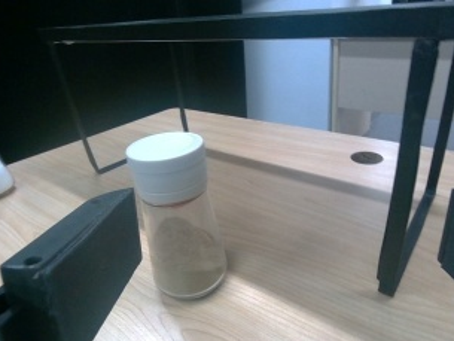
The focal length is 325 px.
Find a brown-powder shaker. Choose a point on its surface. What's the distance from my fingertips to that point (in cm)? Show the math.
Where the fingertips would meet: pixel (285, 197), depth ~ 11.2 cm
Brown-powder shaker: pixel (175, 216), depth ~ 29.0 cm
Forward = object depth - fingertip depth = 29.0 - 11.2 = 17.8 cm
Right of the fingertips ~ -8.5 cm
Down from the fingertips ~ 2.8 cm
Distance = sqrt(forward**2 + right**2 + down**2) = sqrt(17.8**2 + (-8.5)**2 + 2.8**2) = 19.9 cm
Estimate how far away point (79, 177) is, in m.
0.634
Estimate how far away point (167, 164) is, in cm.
26.6
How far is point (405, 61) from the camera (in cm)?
147.0
